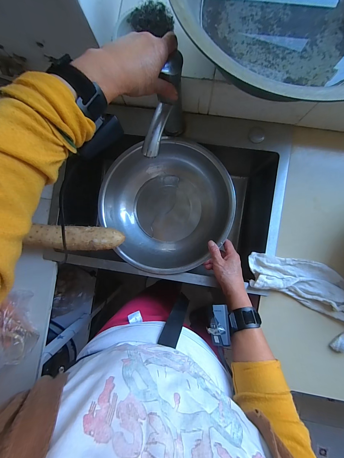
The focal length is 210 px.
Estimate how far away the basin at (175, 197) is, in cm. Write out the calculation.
Endpoints: (97, 204), (236, 204)
Actual size ~ 35.3 cm
Apparent size = 236 - 97 = 139 px
Depth = focal length * actual size / apparent size = 210 * 35.3 / 139 = 53.3 cm
